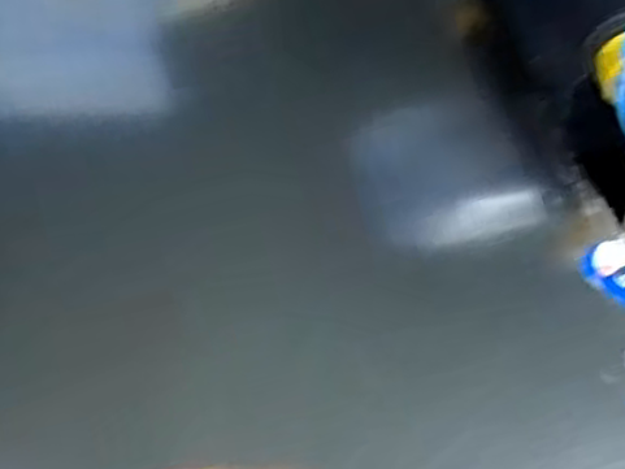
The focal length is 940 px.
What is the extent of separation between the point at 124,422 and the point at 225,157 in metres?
0.230

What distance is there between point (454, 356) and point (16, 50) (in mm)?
579

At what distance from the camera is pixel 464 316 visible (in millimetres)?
792

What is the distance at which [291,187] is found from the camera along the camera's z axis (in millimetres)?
830

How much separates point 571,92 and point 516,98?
0.047 metres

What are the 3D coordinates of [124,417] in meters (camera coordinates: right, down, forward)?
(-0.143, 0.142, 0.771)

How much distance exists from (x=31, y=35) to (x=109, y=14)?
10.1 cm

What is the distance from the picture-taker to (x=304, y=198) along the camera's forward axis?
32.71 inches

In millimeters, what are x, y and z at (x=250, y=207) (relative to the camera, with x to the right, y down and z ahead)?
(-50, -25, 827)

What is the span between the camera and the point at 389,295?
0.828m

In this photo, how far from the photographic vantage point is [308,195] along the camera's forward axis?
2.729ft

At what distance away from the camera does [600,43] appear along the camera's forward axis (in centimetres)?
53.8

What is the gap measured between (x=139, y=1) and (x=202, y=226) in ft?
0.891

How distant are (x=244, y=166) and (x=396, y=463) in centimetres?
29.2

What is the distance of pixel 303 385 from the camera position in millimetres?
836

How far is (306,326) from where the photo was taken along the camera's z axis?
840 millimetres

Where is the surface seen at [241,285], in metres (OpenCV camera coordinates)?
(-0.057, 0.042, 0.824)

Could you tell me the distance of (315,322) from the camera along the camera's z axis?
841 millimetres
